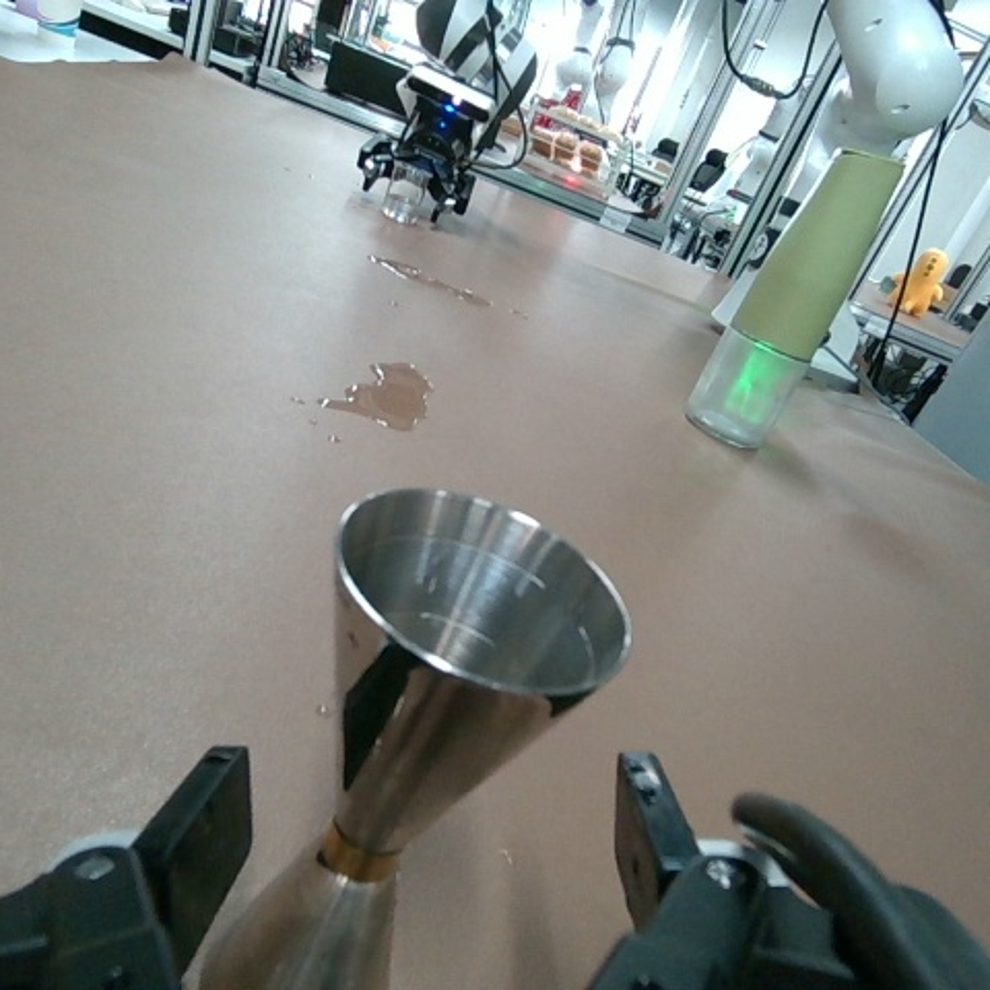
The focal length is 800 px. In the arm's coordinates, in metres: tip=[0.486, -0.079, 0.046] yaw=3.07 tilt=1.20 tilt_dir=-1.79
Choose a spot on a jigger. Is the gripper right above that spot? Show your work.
Jigger: at (479, 628)
Going straight down, the gripper lands at: (432, 806)
Offset right in the picture ~ -0.006 m (measured in the arm's xy plane; from this camera angle, the point appears right of the landing spot)
Offset up in the picture ~ 0.000 m
Picture right, in the arm's axes = (cos(yaw), sin(yaw)) = (cos(3.07), sin(3.07)) = (-0.997, 0.072)
Picture up, in the arm's axes = (-sin(yaw), cos(yaw)) = (-0.072, -0.997)
Move = offset right * picture right + offset up * picture up = -0.006 * (-0.997, 0.072) + 0.000 * (-0.072, -0.997) = (0.006, 0.000) m
Goal = tip + move = (0.486, -0.079) + (0.006, 0.000) = (0.492, -0.079) m
Length of the move = sqrt(0.006**2 + 0.000**2) = 0.006 m
Lined up (within 0.02 m)? 0.006 < 0.02, so yes
